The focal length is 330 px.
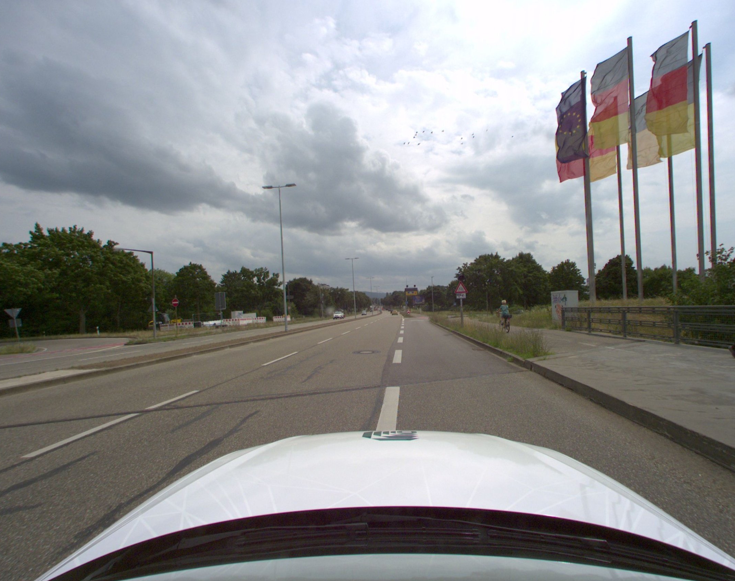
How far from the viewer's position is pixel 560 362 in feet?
24.4

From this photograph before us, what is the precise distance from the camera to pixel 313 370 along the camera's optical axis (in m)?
8.49

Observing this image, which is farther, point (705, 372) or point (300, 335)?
point (300, 335)

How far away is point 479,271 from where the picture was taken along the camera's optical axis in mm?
65126

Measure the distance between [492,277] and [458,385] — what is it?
6209cm

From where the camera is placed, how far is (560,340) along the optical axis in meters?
11.5

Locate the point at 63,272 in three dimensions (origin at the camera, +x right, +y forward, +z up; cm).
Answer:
(-3744, 4337, 217)

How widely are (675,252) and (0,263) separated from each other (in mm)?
58501

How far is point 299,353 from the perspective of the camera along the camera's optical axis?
40.2 feet

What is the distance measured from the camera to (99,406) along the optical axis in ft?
18.8

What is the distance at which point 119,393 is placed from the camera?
6669 mm

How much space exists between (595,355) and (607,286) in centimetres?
7665

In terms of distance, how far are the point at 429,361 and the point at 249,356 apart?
6.34 meters

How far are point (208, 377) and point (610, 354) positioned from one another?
990 cm

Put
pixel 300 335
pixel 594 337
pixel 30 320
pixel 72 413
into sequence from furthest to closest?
pixel 30 320
pixel 300 335
pixel 594 337
pixel 72 413

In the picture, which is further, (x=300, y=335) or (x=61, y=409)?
(x=300, y=335)

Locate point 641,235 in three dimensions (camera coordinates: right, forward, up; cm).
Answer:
(1944, 2269, 382)

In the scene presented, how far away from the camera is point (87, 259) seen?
150ft

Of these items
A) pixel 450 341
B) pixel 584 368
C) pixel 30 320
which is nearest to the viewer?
pixel 584 368

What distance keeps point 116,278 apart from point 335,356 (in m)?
50.0

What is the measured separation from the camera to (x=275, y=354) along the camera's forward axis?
12.1 meters

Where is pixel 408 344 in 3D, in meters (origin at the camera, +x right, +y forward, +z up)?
(1.78, 13.96, -2.30)

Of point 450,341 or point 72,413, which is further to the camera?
point 450,341
